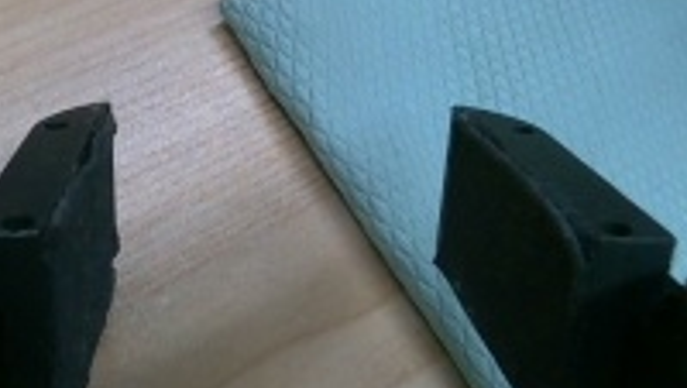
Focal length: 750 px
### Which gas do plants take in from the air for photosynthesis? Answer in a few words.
Carbon dioxide

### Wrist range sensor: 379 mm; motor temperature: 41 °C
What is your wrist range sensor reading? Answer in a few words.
379 mm

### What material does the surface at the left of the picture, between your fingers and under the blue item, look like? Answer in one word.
Wood

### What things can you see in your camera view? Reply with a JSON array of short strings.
["textured light blue mat or cloth", "light wood-grain surface", "two black gripper fingers"]

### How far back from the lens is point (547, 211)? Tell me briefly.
79 mm or so.

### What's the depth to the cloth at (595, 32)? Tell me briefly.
It's 168 mm away.

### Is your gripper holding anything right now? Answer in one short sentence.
No, nothing is held between the open gripper fingers.

